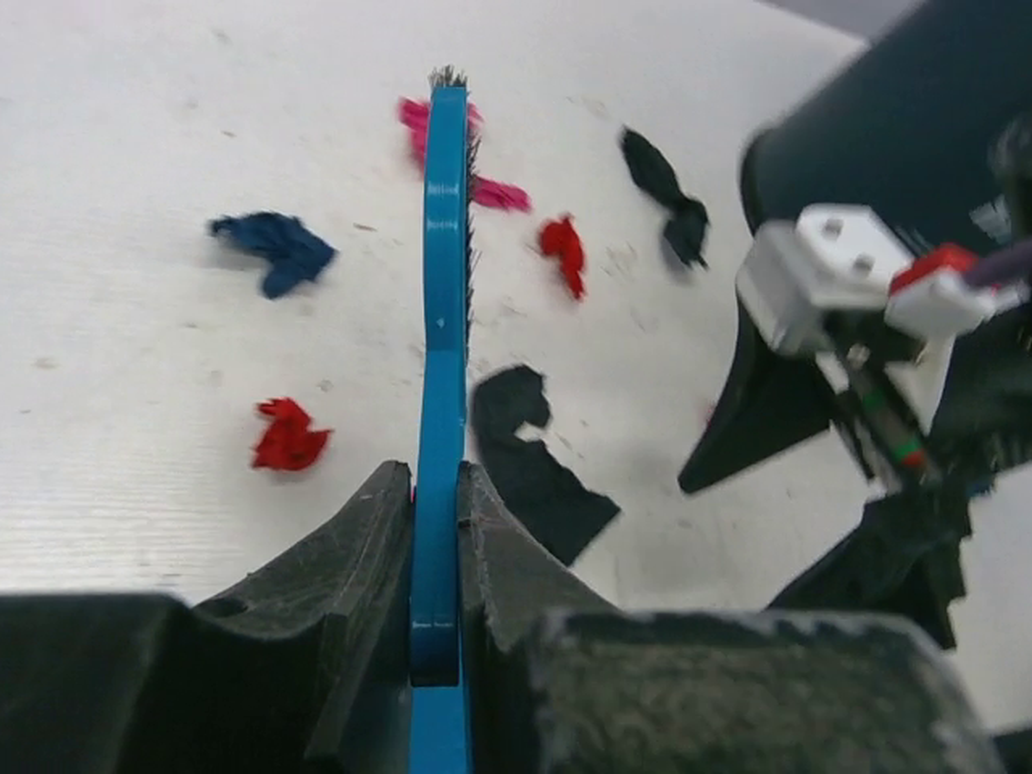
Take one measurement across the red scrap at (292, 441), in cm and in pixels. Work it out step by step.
Physical size ≈ 3.5 cm
Edge pixels: (289, 472), (296, 403)
Size in pixels = √((296 − 289)² + (472 − 403)²) = 69 px
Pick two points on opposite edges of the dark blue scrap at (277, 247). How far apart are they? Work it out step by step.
Physical size ≈ 4.8 cm
Edge pixels: (249, 215), (307, 282)
Size in pixels = √((307 − 249)² + (282 − 215)²) = 89 px
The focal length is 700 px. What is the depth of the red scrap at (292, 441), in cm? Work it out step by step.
Distance = focal length × physical size ÷ size in pixels = 700 × 3.5 ÷ 69 = 35.5 cm
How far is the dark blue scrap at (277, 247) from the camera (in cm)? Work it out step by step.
Distance = focal length × physical size ÷ size in pixels = 700 × 4.8 ÷ 89 = 37.8 cm
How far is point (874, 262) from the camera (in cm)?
21.4
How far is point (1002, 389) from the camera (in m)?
0.245
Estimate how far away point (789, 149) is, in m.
0.565
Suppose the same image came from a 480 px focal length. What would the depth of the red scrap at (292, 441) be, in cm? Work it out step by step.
Distance = focal length × physical size ÷ size in pixels = 480 × 3.5 ÷ 69 = 24.3 cm
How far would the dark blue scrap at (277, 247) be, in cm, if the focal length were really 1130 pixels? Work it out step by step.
Distance = focal length × physical size ÷ size in pixels = 1130 × 4.8 ÷ 89 = 60.9 cm
